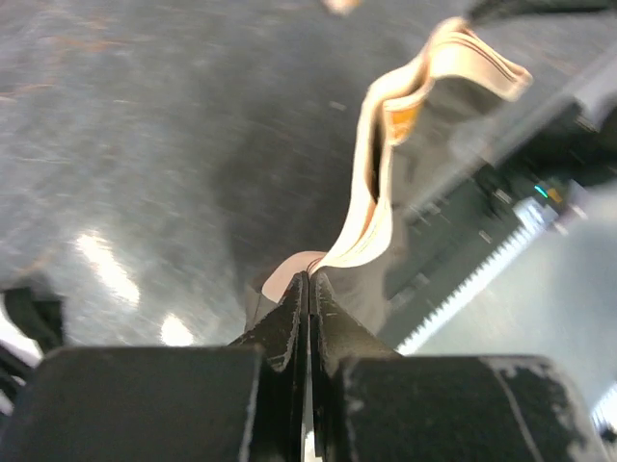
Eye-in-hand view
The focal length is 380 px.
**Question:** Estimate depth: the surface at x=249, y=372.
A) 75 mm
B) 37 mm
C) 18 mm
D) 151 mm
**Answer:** B)

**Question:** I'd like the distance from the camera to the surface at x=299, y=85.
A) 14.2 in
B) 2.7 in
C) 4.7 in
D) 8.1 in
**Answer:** A)

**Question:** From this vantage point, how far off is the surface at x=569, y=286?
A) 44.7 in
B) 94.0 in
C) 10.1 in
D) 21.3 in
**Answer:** D)

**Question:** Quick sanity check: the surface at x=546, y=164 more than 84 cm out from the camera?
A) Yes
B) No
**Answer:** B)

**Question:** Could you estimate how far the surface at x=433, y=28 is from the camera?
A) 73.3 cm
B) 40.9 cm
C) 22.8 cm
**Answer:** B)

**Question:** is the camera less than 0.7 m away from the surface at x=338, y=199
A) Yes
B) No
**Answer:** A)

